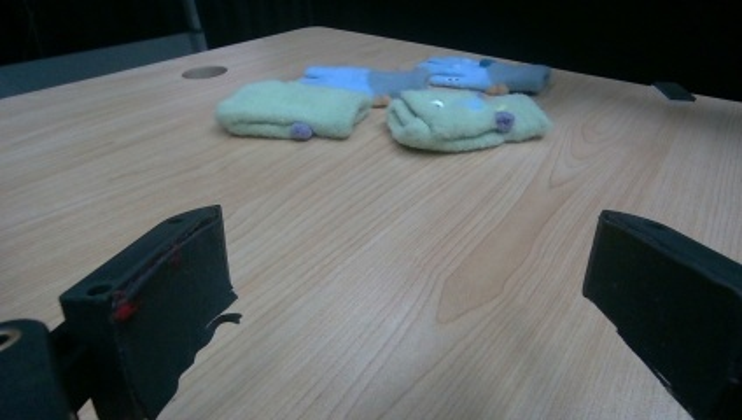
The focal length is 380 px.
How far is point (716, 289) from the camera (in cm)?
6.1
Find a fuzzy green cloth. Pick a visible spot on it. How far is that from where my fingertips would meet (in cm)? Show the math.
Where the fingertips would meet: at (403, 235), depth ≈ 11.4 cm
Fuzzy green cloth: at (441, 119), depth ≈ 25.8 cm
Ahead = object depth - fingertip depth = 25.8 - 11.4 = 14.4 cm
Right of the fingertips ≈ 3.8 cm
Down from the fingertips ≈ -6.9 cm
Total distance = √(ahead² + right² + down²) = √(14.4² + 3.8² + (-6.9)²) = 16.4 cm
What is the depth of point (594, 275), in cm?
9.0
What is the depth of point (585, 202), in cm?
22.1
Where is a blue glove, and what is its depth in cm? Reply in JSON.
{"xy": [382, 84], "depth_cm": 34.9}
